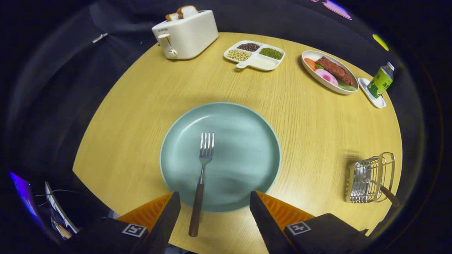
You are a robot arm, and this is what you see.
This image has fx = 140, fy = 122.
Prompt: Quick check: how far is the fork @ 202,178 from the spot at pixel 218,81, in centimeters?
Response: 25.9 cm

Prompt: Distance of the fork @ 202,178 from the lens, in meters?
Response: 0.214 m

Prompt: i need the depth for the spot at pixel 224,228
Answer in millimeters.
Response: 179 mm

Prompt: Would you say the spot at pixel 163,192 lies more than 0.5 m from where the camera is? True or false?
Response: False

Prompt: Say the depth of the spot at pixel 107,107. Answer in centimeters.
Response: 34.3 cm

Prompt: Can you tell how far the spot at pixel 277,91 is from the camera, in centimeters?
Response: 30.8 cm

